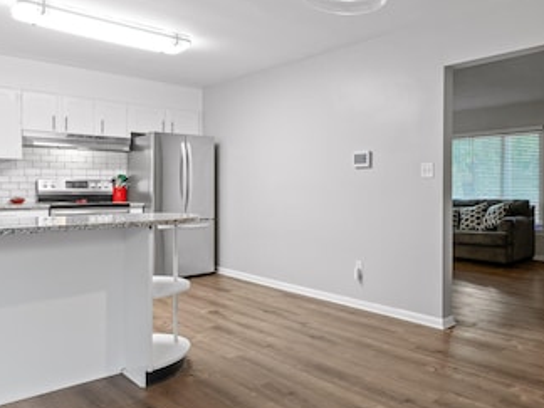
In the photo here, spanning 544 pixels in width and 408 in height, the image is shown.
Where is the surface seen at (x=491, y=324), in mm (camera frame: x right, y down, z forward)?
(1740, 964, 3591)

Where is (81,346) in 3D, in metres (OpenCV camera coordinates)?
(-1.01, 0.78, 2.94)

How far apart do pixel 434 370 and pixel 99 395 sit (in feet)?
6.00

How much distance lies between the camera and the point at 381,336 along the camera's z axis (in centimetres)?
345

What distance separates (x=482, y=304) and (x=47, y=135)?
473 cm

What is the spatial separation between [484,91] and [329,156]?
3.07 m

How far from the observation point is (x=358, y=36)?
13.4 feet

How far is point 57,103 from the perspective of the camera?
5622 mm

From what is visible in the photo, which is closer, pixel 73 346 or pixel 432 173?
pixel 73 346

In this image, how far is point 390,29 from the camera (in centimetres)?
389

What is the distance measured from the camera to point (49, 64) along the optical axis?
5.59 metres

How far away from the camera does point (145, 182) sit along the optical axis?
588 centimetres

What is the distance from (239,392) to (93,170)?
14.0ft

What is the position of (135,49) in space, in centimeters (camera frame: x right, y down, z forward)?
(-122, -145, 487)

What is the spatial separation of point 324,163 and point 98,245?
2304 mm

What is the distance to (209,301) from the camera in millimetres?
4759

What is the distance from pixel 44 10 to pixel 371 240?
295 cm

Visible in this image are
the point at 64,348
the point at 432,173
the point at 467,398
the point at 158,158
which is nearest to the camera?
the point at 467,398

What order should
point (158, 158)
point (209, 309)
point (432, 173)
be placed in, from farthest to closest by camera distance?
1. point (158, 158)
2. point (209, 309)
3. point (432, 173)

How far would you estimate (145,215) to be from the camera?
3.06 metres

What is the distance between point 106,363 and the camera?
3019 millimetres

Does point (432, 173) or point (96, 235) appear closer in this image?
point (96, 235)

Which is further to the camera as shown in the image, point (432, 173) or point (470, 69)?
point (470, 69)
